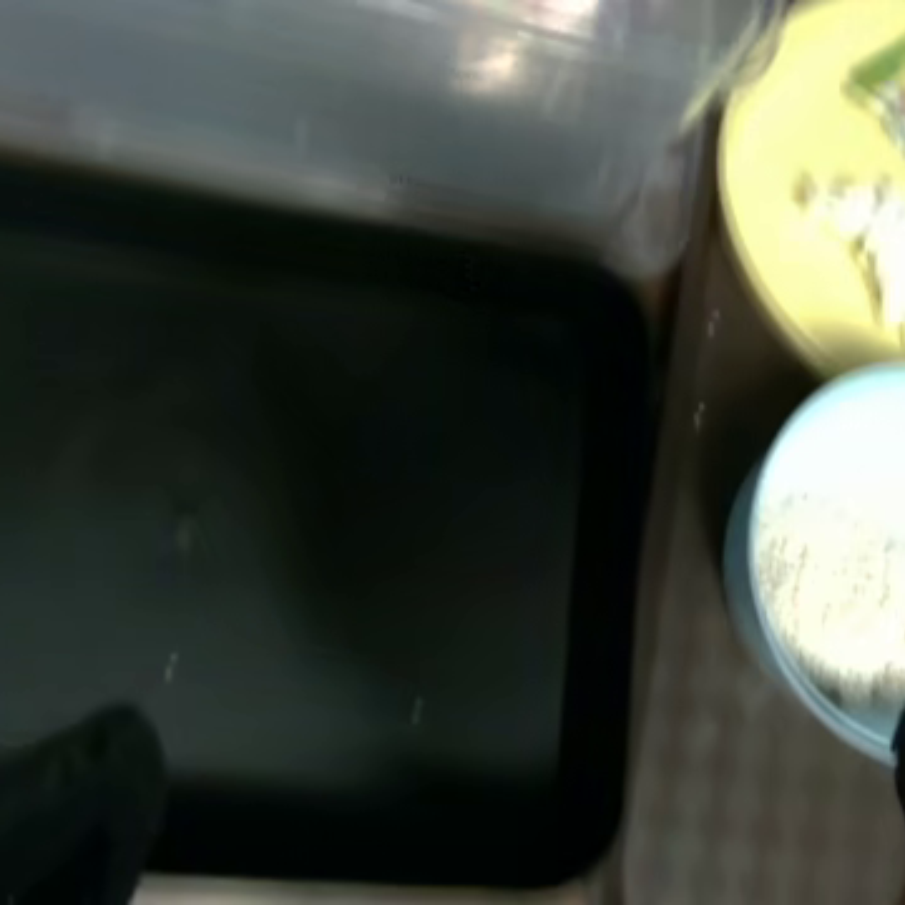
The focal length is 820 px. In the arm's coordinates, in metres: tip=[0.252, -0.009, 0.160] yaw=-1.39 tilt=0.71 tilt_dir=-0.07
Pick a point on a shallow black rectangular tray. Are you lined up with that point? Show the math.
Shallow black rectangular tray: pixel (184, 453)
Where the gripper would land, going straight down: (406, 678)
Error right in the image ≈ -0.073 m
Error up in the image ≈ 0.068 m
Image right, in the arm's axes = (cos(yaw), sin(yaw)) = (cos(-1.39), sin(-1.39)) = (0.180, -0.984)
Image up, in the arm's axes = (-sin(yaw), cos(yaw)) = (0.984, 0.180)
Move = error right × image right + error up × image up = -0.073 × (0.180, -0.984) + 0.068 × (0.984, 0.180) = (0.054, 0.084) m
Goal = tip + move = (0.252, -0.009) + (0.054, 0.084) = (0.306, 0.075) m
Length of the move = √(0.054² + 0.084²) = 0.100 m
Lined up (within 0.02 m)? 0.100 ≥ 0.02, so no
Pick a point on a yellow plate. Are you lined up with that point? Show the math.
Yellow plate: pixel (800, 134)
Where the gripper would land, going straight down: (406, 678)
Error right in the image ≈ 0.146 m
Error up in the image ≈ 0.209 m
Image right, in the arm's axes = (cos(yaw), sin(yaw)) = (cos(-1.39), sin(-1.39)) = (0.180, -0.984)
Image up, in the arm's axes = (-sin(yaw), cos(yaw)) = (0.984, 0.180)
Move = error right × image right + error up × image up = 0.146 × (0.180, -0.984) + 0.209 × (0.984, 0.180) = (0.232, -0.106) m
Goal = tip + move = (0.252, -0.009) + (0.232, -0.106) = (0.484, -0.115) m
Length of the move = √(0.232² + (-0.106)²) = 0.255 m
Lined up (within 0.02 m)? 0.255 ≥ 0.02, so no
